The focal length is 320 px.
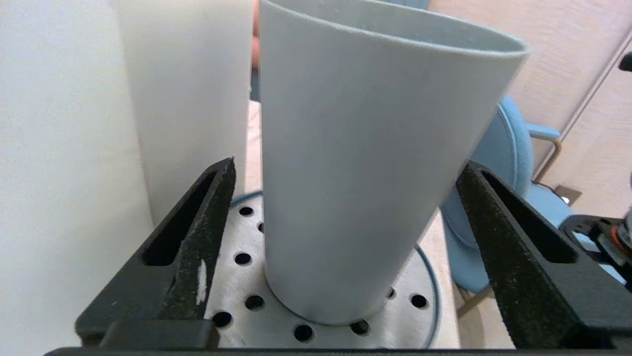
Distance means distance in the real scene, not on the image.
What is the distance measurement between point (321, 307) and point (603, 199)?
144.0cm

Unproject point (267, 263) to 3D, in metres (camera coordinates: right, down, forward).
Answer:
(-0.024, 0.039, 0.152)

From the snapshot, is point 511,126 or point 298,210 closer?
point 298,210

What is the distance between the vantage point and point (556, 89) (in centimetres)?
99.2

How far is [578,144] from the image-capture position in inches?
41.66

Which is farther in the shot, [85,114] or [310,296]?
[310,296]

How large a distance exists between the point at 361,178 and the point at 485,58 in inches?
1.68

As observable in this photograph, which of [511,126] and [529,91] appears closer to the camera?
[511,126]

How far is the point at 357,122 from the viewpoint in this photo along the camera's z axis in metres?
0.081

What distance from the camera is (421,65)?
2.83 inches

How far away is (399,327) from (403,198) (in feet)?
0.269

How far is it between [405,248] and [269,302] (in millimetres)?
71

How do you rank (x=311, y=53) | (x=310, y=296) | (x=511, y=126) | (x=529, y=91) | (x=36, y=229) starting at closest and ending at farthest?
(x=311, y=53) < (x=36, y=229) < (x=310, y=296) < (x=511, y=126) < (x=529, y=91)

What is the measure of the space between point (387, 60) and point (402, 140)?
21mm

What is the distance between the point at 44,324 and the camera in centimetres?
12.0

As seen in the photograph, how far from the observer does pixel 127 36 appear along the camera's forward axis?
90 millimetres

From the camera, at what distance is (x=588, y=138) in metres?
1.044

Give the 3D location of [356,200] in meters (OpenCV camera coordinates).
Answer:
(0.012, 0.006, 0.099)

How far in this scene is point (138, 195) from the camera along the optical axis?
115 millimetres

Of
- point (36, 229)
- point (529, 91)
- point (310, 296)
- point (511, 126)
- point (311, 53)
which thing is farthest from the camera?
point (529, 91)

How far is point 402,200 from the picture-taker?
0.101 m

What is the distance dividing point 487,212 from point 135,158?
0.121 metres

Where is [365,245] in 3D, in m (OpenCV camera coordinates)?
(0.017, 0.023, 0.113)
